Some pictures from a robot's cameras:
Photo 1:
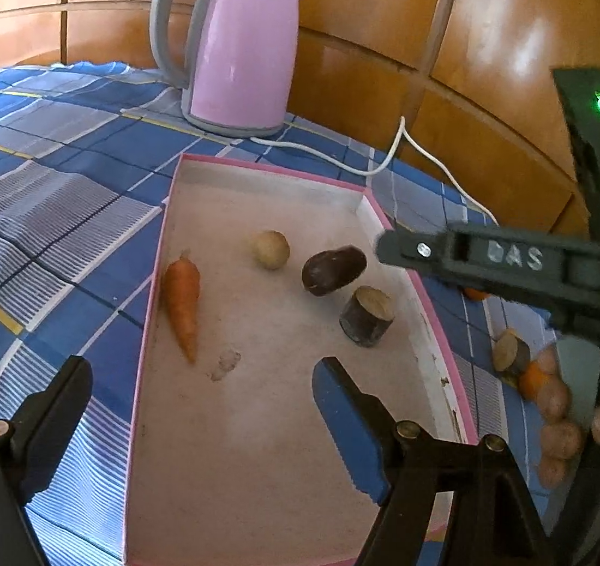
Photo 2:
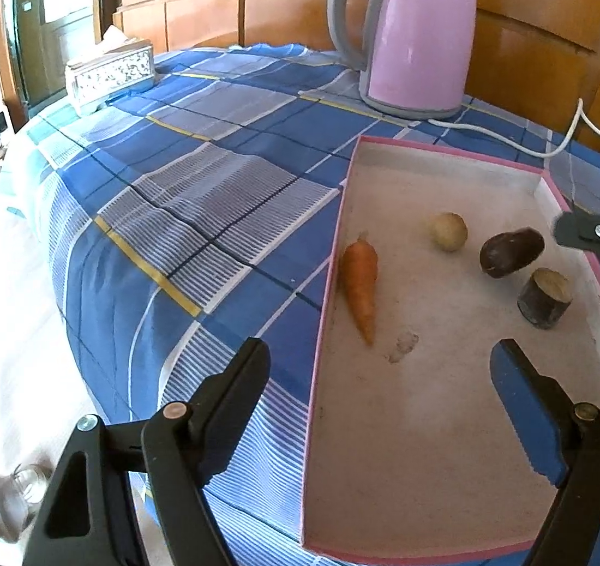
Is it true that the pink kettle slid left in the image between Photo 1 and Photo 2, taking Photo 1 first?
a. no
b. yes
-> a
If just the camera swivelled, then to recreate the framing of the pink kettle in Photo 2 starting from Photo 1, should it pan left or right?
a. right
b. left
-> b
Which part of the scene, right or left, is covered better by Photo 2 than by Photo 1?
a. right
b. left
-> b
